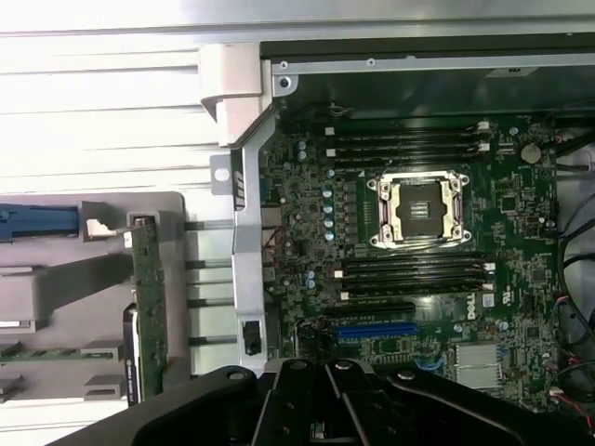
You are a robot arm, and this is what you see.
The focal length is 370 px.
The camera is separated from the surface at (424, 379) by 102 millimetres.
The camera is separated from the surface at (20, 37) by 367 millimetres.
The camera is separated from the surface at (468, 284) by 362 millimetres.
